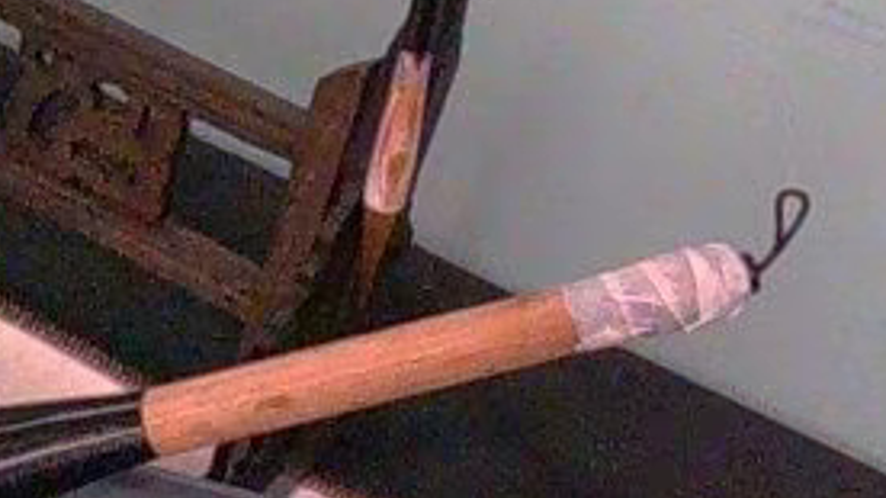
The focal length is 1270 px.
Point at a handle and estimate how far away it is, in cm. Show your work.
Position in the image: (675, 293)
Endpoints: (142, 425), (749, 273)
Size in pixels = sqrt((749 - 142)**2 + (425 - 273)**2) = 626 px
Real size ~ 11.6 cm
Depth = focal length * real size / size in pixels = 1270 * 11.6 / 626 = 23.5 cm
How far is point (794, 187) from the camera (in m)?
0.449
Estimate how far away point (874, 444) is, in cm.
47.5
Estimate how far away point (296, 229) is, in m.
0.304
